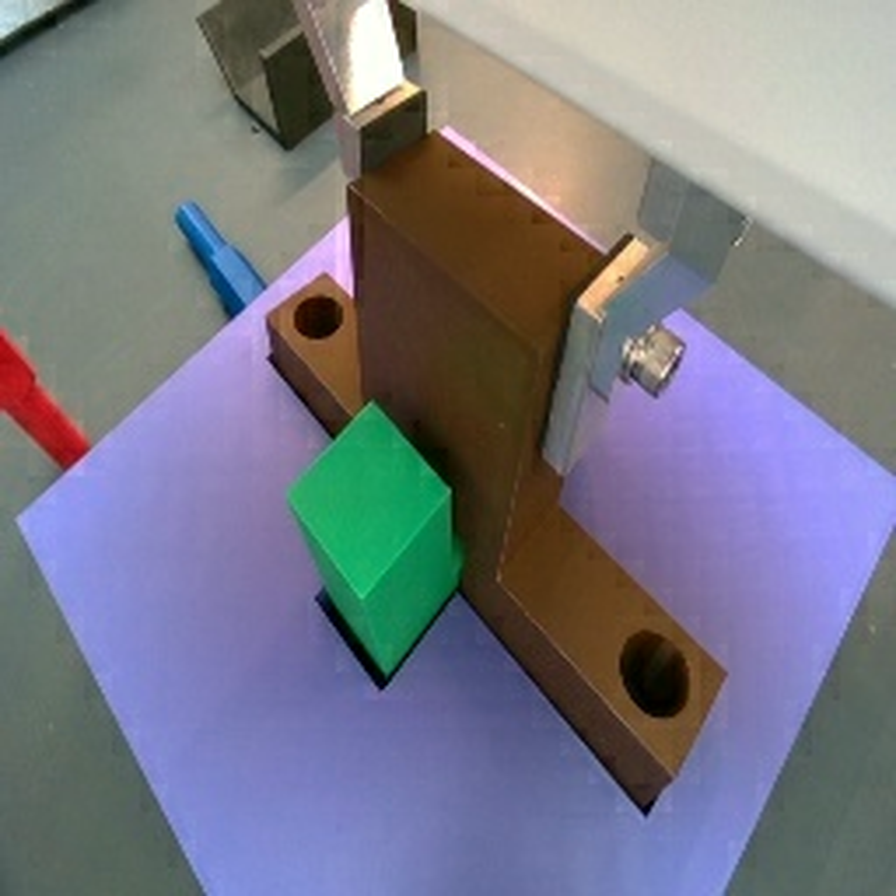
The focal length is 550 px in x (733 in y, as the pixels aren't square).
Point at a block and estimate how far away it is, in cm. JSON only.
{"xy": [376, 519], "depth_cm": 13.7}
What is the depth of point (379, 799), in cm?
16.1
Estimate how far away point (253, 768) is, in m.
0.165
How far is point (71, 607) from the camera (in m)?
0.186
